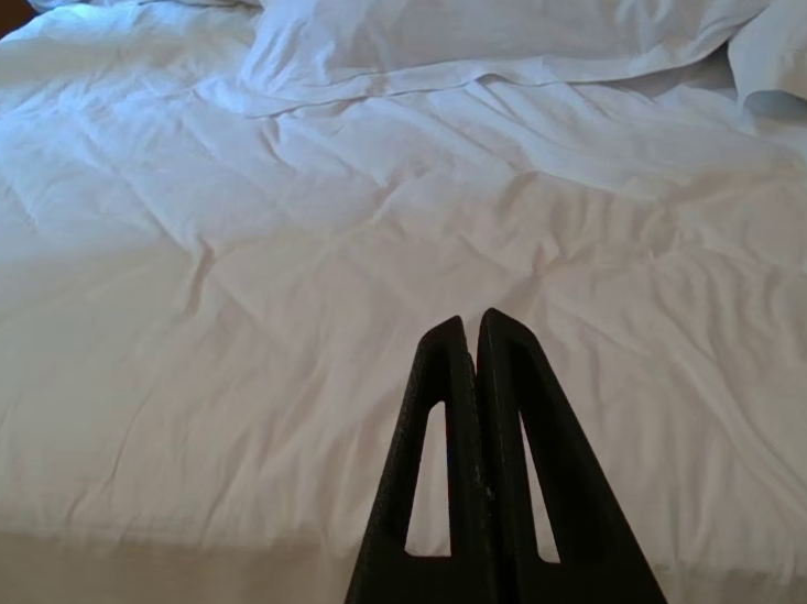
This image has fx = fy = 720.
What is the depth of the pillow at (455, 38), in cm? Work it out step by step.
Physical size ≈ 62.2 cm
Opposite edges: (257, 38), (727, 38)
Size in pixels = 727 - 257 = 470 px
Distance = focal length * physical size / size in pixels = 720 * 62.2 / 470 = 95.3 cm
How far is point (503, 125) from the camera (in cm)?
87.4
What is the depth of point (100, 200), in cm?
76.1
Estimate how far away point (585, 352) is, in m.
0.58
